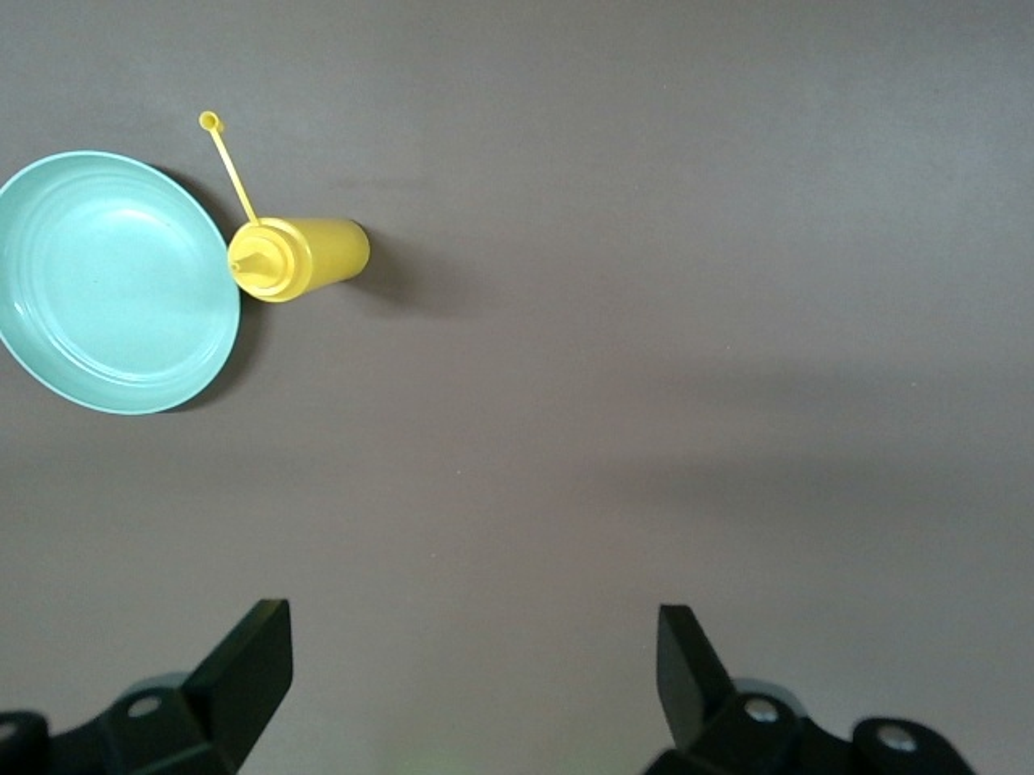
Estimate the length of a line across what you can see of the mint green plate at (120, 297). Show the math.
Real size ≈ 19.6 cm
Opposite edges: (120, 157), (120, 412)
Apparent size = 412 − 157 = 255 px
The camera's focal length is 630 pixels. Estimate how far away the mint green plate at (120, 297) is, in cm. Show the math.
Depth = focal length × real size / apparent size = 630 × 19.6 / 255 = 48.4 cm
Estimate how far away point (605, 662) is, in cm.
57.5
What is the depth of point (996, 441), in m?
0.51
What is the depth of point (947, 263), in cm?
47.8
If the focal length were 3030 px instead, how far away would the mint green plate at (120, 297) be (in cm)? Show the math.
Depth = focal length × real size / apparent size = 3030 × 19.6 / 255 = 232.9 cm
